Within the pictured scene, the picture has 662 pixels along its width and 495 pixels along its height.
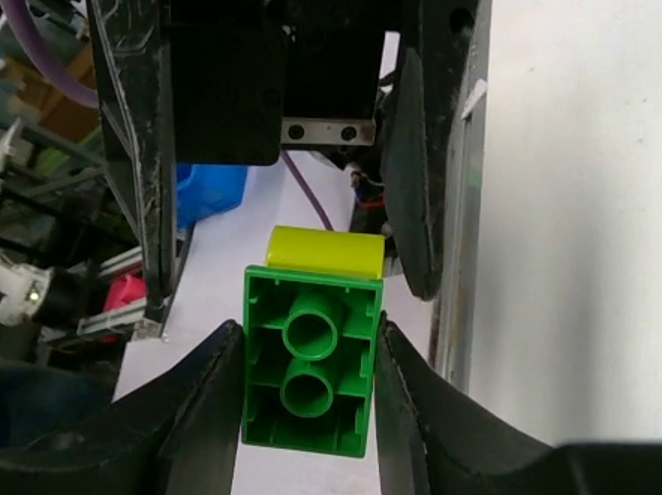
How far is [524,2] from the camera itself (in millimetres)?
567

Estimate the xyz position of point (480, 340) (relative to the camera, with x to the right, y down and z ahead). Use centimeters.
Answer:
(11.5, 7.2, 45.1)

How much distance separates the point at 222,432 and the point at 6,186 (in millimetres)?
2616

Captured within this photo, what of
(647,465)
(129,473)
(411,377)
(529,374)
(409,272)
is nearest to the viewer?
(647,465)

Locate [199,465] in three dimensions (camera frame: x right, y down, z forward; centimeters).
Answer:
(-2.0, 3.4, 8.9)

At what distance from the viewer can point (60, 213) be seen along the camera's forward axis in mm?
2347

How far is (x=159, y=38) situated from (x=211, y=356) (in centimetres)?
8.7

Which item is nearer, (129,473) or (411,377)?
(129,473)

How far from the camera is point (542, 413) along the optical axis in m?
0.39

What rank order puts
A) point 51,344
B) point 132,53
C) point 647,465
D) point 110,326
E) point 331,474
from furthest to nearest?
1. point 51,344
2. point 110,326
3. point 331,474
4. point 132,53
5. point 647,465

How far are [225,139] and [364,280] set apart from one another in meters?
0.10

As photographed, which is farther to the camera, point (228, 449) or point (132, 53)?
point (132, 53)

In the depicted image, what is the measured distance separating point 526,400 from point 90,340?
2.800 ft

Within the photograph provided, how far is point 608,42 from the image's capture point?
47.2 centimetres

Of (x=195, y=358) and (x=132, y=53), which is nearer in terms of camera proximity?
(x=195, y=358)

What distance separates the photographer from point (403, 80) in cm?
17.8

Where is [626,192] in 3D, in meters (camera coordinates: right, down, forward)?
(0.207, -0.039, 0.407)

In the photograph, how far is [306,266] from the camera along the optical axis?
13.6 centimetres

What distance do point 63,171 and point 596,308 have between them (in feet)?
12.65

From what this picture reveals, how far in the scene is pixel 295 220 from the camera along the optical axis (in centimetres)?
71.7

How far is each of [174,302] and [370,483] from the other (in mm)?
508

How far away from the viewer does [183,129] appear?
19.8 cm

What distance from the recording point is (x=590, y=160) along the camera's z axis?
44.1 cm
